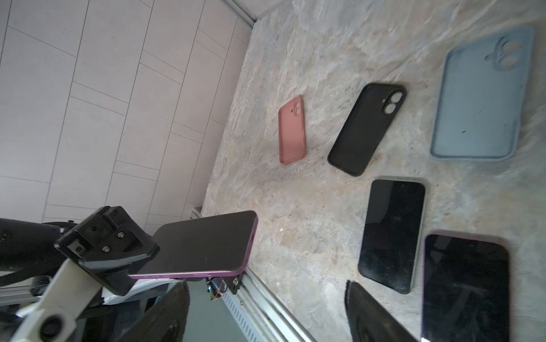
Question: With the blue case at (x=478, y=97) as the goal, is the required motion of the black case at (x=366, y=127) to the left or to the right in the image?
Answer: Right.

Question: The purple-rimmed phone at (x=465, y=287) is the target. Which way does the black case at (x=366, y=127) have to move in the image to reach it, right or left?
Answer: Right.

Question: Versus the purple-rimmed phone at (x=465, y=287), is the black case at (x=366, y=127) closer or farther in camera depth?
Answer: Farther.

